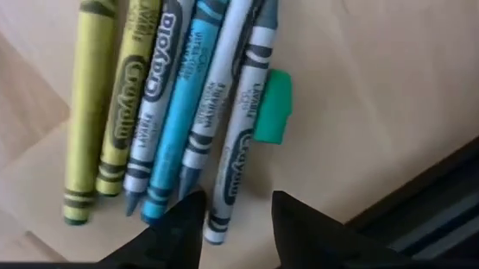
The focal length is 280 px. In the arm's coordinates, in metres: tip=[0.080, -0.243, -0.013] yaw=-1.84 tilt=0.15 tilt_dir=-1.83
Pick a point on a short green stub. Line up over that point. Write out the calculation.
Short green stub: pixel (274, 105)
Spot straight below the gripper: (238, 205)
Error right in the picture ≈ 0.012 m
Error up in the picture ≈ 0.039 m
Picture right, in the arm's axes = (cos(yaw), sin(yaw)) = (cos(-1.84), sin(-1.84)) = (-0.266, -0.964)
Picture up, in the arm's axes = (-sin(yaw), cos(yaw)) = (0.964, -0.266)
Move = error right × picture right + error up × picture up = 0.012 × (-0.266, -0.964) + 0.039 × (0.964, -0.266) = (0.034, -0.022) m
Target = tip + move = (0.080, -0.243) + (0.034, -0.022) = (0.114, -0.265) m
Length of the move = √(0.034² + (-0.022)²) = 0.040 m
Lined up to begin with (within 0.02 m)? 0.040 ≥ 0.02, so no
